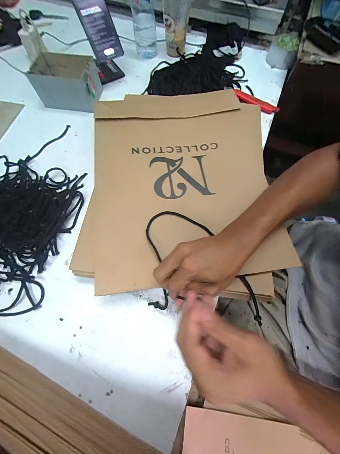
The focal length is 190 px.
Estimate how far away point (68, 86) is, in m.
0.458
